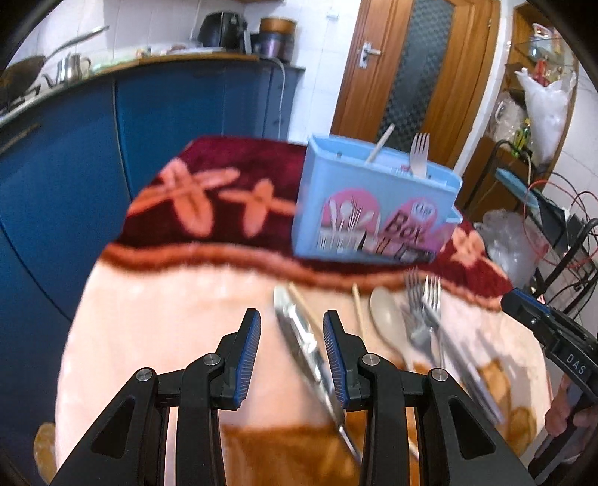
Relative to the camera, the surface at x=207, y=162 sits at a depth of 33.1 centimeters.
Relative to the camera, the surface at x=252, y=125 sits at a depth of 101.1 centimeters.
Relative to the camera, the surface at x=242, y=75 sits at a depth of 72.5 centimeters.
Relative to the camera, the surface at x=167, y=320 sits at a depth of 15.5 centimeters.
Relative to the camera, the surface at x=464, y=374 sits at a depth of 15.3 centimeters.
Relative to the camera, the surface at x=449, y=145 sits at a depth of 109.9 centimeters.
